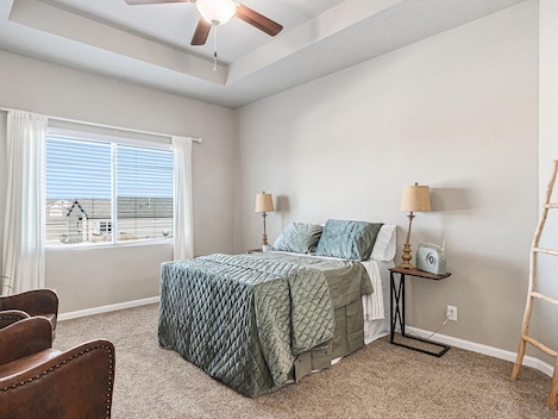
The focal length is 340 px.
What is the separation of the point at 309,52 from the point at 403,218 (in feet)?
6.01

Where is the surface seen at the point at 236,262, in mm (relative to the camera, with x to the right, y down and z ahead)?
(-366, 443, 2836)

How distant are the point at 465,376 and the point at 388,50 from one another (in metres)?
2.85

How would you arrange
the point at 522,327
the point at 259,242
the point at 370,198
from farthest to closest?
1. the point at 259,242
2. the point at 370,198
3. the point at 522,327

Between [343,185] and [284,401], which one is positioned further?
[343,185]

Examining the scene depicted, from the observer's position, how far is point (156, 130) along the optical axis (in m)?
4.23

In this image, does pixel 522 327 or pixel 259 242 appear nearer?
pixel 522 327

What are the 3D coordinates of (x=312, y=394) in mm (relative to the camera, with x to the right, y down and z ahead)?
(202, 1165, 2165)

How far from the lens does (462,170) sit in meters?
3.01

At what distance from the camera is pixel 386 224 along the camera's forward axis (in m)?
3.42

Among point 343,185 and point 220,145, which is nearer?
point 343,185

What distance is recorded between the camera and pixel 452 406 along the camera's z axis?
2.08 m

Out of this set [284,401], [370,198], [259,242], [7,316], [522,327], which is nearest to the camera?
[7,316]

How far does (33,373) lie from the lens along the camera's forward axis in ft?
3.73

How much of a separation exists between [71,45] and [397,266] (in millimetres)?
3647

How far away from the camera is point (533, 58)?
2.66 meters

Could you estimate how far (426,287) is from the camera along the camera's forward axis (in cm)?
321

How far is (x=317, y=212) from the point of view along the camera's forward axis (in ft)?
13.4

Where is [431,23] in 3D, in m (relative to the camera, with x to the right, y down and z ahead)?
(1.23, -1.52, 2.93)

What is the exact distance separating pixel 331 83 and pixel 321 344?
2.81 metres

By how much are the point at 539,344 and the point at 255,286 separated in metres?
1.82

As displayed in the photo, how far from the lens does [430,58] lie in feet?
10.4

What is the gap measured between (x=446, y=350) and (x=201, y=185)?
11.2 feet
